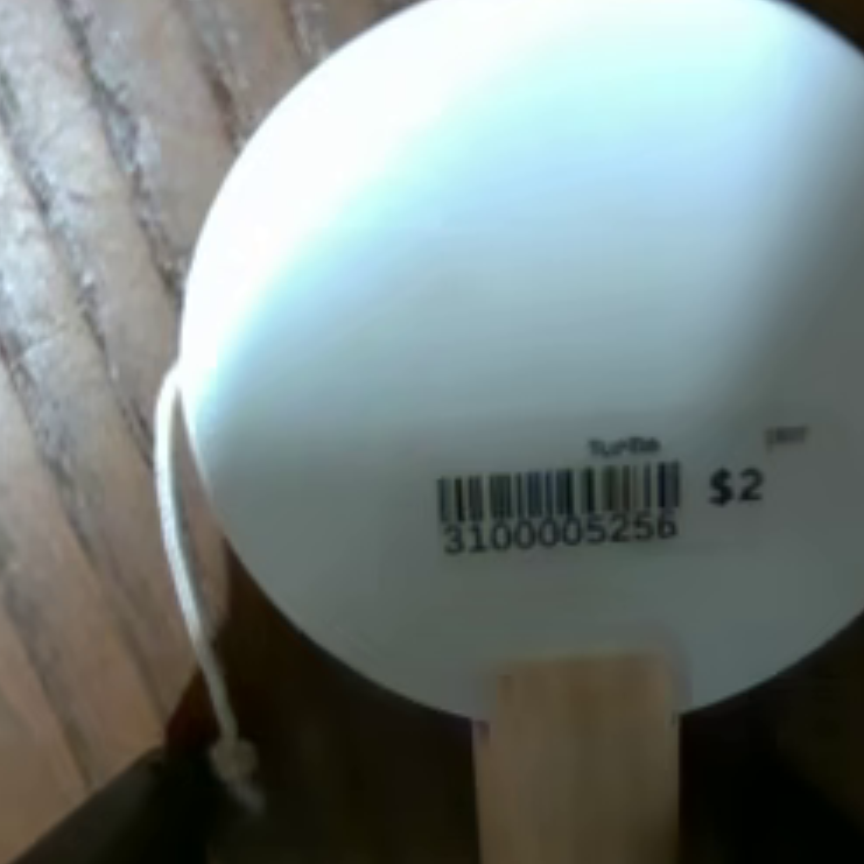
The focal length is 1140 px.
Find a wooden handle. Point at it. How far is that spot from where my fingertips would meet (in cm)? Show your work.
Where the fingertips would meet: at (437, 814), depth ~ 9.5 cm
Wooden handle: at (575, 760), depth ~ 7.6 cm
Forward = object depth - fingertip depth = 7.6 - 9.5 = -1.9 cm
Right of the fingertips ~ 0.9 cm
Down from the fingertips ~ -1.0 cm
Total distance = sqrt(forward**2 + right**2 + down**2) = sqrt((-1.9)**2 + 0.9**2 + (-1.0)**2) = 2.3 cm
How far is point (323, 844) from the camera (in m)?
0.10
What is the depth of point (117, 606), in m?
0.09
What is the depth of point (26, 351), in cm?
8.1
